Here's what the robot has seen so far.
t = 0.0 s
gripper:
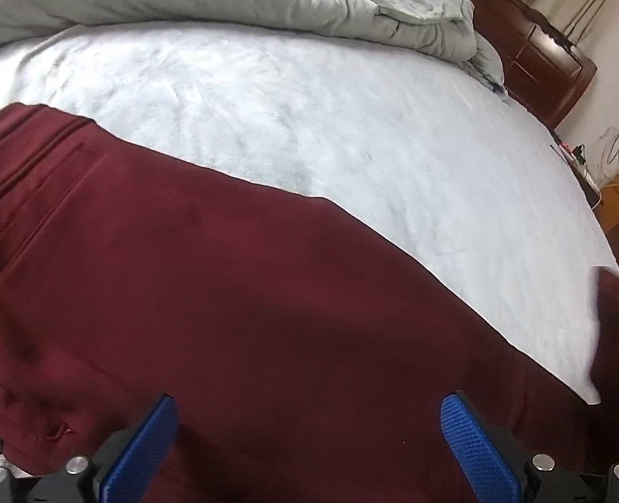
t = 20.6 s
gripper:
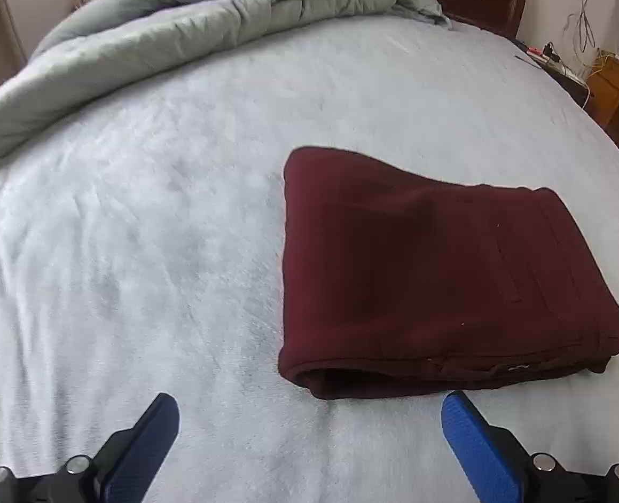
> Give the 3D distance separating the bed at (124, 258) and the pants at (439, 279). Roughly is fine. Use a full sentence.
The estimated distance from the pants at (439, 279) to the bed at (124, 258) is 25 centimeters.
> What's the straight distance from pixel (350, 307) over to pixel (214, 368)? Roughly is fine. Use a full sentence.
Measured in 3D, the distance from pixel (350, 307) to pixel (214, 368) is 10 centimeters.
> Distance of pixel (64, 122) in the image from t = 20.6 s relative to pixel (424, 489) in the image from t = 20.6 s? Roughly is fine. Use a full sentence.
Measured in 3D, the distance from pixel (424, 489) in the image from t = 20.6 s to pixel (64, 122) in the image from t = 20.6 s is 71 centimeters.
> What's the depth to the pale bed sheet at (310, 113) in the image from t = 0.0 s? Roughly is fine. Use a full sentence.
The depth of the pale bed sheet at (310, 113) in the image from t = 0.0 s is 36 centimeters.
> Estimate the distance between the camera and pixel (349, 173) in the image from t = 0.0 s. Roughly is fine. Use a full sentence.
Pixel (349, 173) in the image from t = 0.0 s sits 30 centimeters from the camera.
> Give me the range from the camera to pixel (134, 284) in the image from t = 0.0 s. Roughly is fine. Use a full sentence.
In camera coordinates, pixel (134, 284) in the image from t = 0.0 s has a depth of 15 centimeters.
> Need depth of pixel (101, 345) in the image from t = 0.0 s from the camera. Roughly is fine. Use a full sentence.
The distance from the camera to pixel (101, 345) in the image from t = 0.0 s comes out to 13 centimeters.
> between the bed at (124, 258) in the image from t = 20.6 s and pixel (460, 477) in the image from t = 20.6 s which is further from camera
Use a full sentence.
Of the two, the bed at (124, 258) in the image from t = 20.6 s and pixel (460, 477) in the image from t = 20.6 s, the farther is the bed at (124, 258) in the image from t = 20.6 s.
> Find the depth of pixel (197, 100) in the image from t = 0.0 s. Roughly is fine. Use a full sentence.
Pixel (197, 100) in the image from t = 0.0 s sits 29 centimeters from the camera.
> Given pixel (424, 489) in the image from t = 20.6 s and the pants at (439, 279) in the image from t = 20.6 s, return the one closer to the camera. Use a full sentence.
Between pixel (424, 489) in the image from t = 20.6 s and the pants at (439, 279) in the image from t = 20.6 s, the one more in the foreground is pixel (424, 489) in the image from t = 20.6 s.
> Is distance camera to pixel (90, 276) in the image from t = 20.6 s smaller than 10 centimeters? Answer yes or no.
no
